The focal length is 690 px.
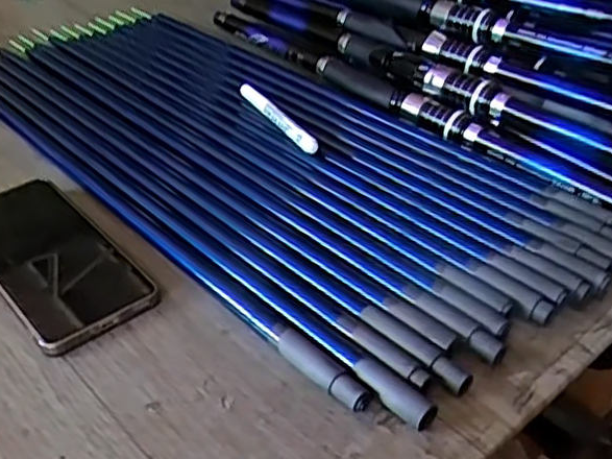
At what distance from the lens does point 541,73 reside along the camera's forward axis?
586 millimetres

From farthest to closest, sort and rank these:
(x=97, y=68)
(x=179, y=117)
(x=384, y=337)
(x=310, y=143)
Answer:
(x=97, y=68), (x=179, y=117), (x=310, y=143), (x=384, y=337)

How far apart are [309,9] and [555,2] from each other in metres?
0.26

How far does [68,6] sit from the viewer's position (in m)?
0.83

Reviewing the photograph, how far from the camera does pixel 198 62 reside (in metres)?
0.70

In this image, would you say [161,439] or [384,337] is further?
[384,337]

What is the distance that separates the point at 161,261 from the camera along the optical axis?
444 mm

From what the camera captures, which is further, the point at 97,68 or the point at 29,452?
the point at 97,68

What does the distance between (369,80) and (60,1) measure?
1.492ft

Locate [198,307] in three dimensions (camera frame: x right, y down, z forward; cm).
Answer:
(-6.5, 4.7, 41.6)

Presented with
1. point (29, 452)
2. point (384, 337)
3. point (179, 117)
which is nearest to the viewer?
point (29, 452)

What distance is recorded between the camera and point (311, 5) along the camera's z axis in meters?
0.75

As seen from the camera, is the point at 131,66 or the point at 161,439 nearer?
the point at 161,439

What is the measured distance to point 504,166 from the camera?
537mm

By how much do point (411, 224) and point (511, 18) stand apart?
25.4 cm

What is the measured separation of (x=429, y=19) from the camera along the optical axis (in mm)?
650

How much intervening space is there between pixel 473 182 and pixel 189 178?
0.698 feet

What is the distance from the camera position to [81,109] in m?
0.60

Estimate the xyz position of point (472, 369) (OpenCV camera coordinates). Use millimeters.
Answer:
(90, 76, 380)

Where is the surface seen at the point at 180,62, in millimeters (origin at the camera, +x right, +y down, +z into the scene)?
(-127, -170, 696)

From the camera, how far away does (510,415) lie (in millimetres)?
359

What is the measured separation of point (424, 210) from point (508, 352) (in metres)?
0.13

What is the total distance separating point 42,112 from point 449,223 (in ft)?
1.19
